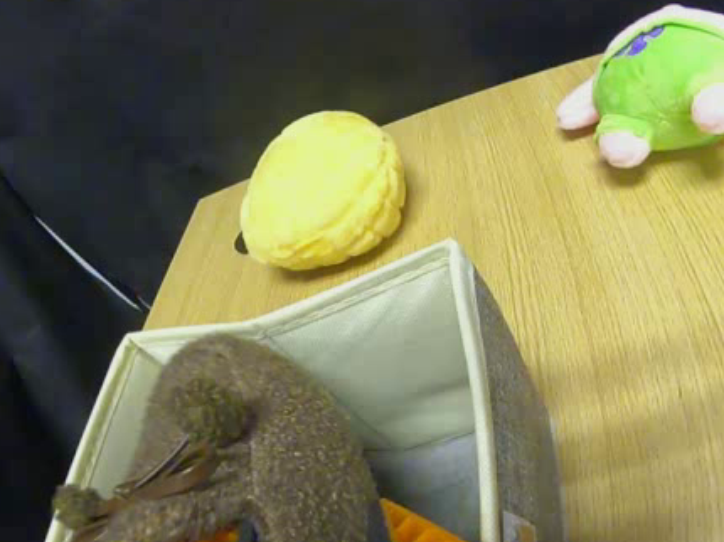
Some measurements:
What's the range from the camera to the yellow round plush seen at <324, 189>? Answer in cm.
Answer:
~45.2 cm
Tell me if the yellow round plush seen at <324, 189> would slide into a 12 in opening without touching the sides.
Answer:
Yes
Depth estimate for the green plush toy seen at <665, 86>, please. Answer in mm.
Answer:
~311 mm
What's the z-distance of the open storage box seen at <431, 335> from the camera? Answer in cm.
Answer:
~23.4 cm
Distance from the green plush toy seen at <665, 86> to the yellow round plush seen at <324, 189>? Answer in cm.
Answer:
~28.9 cm
